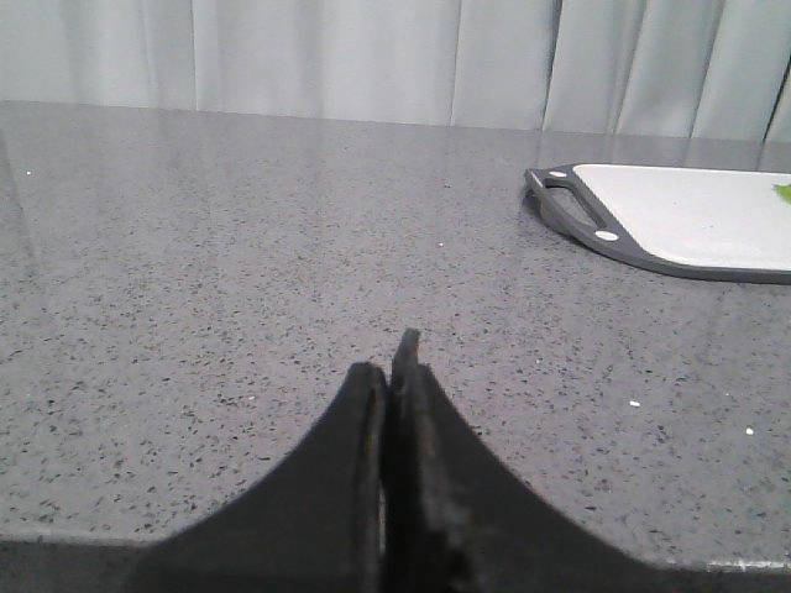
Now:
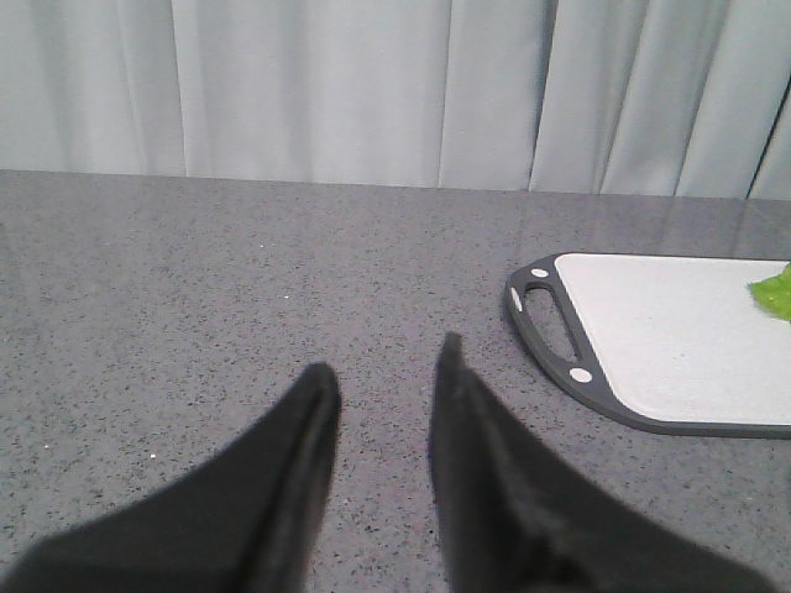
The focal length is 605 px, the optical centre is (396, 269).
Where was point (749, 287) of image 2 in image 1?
[775, 188]
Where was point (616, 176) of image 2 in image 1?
[630, 117]
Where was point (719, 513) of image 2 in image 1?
[764, 330]
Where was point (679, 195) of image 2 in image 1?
[695, 137]
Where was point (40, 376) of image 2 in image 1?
[40, 223]
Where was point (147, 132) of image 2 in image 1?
[159, 65]
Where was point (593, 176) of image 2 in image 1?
[608, 116]
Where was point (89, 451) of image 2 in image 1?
[89, 270]
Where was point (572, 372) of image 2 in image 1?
[598, 233]
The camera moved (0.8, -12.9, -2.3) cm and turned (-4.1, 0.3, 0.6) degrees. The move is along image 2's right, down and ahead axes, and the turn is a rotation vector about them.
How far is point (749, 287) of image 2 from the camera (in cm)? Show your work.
In image 1: (775, 188)
Lens distortion: small
With the camera's turn undone = (775, 188) rotated by (4.1, -0.3, -0.6) degrees = (774, 140)
Disparity in y = 140 − 287 = -147 px
Pixels from centre = 140 − 269 = -129 px
Depth = (focal length × move down − pixels from centre × move ahead) / disparity = (605 × (-12.9) − (-129) × (-2.3)) / (-147) = (-7804.5 − 296.7) / (-147) = -8101.2 / (-147) = 55.1 cm
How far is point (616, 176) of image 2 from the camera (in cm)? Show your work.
In image 1: (630, 117)
Lens distortion: small
With the camera's turn undone = (630, 117) rotated by (4.1, -0.3, -0.6) degrees = (629, 68)
Disparity in y = 68 − 176 = -108 px
Pixels from centre = 68 − 269 = -201 px
Depth = (focal length × move down − pixels from centre × move ahead) / disparity = (605 × (-12.9) − (-201) × (-2.3)) / (-108) = (-7804.5 − 462.3) / (-108) = -8266.8 / (-108) = 76.5 cm
